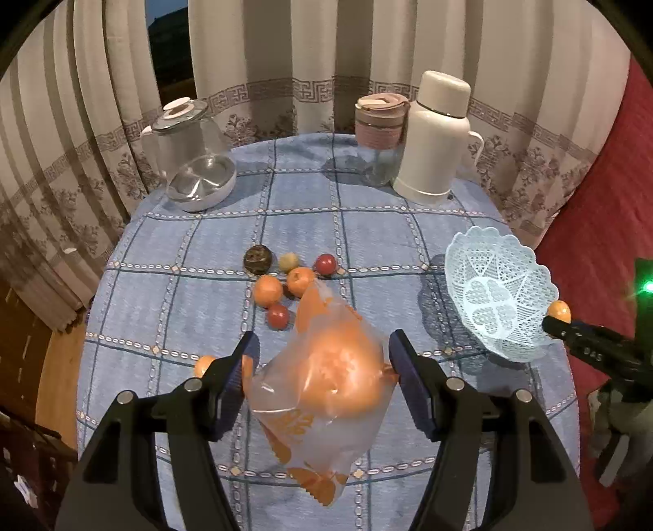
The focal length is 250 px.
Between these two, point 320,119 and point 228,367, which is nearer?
point 228,367

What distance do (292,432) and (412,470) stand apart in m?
0.213

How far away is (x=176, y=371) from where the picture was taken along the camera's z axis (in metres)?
0.257

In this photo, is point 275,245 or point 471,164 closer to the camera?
point 275,245

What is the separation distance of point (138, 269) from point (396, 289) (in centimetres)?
40.5

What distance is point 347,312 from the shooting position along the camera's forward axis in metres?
0.110

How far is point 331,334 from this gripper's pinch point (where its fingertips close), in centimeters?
3.2

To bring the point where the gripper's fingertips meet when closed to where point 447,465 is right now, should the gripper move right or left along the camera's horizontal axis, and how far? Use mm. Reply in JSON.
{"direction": "right", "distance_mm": 29}

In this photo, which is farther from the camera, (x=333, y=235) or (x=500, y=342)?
(x=333, y=235)

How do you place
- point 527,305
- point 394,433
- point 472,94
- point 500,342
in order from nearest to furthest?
point 394,433 < point 500,342 < point 527,305 < point 472,94

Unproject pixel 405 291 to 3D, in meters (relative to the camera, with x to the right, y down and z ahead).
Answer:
(0.112, 0.031, 0.330)

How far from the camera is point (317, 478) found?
0.086 metres

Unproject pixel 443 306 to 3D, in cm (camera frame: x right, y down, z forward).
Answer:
(16.5, 5.2, 31.6)

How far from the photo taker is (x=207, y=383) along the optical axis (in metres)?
0.073

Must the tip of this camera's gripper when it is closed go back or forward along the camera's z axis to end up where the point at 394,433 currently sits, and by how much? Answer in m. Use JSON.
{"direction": "forward", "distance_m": 0.091}

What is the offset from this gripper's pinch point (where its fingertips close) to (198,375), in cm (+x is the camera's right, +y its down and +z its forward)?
(-13.7, 8.2, 10.2)

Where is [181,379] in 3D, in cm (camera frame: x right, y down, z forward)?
(-17.5, 13.6, 25.2)

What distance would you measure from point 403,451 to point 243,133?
2.264 ft

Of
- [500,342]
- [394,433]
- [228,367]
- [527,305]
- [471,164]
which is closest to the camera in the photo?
[228,367]

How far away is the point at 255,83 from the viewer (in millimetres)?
449

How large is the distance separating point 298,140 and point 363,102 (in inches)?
7.41

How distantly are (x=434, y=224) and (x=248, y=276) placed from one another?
1.050 feet

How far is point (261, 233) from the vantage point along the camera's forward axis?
0.388 meters

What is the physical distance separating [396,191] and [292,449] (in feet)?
1.548

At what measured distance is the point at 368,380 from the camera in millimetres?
91

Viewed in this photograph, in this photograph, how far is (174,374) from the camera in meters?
0.254

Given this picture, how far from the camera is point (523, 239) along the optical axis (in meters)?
0.821
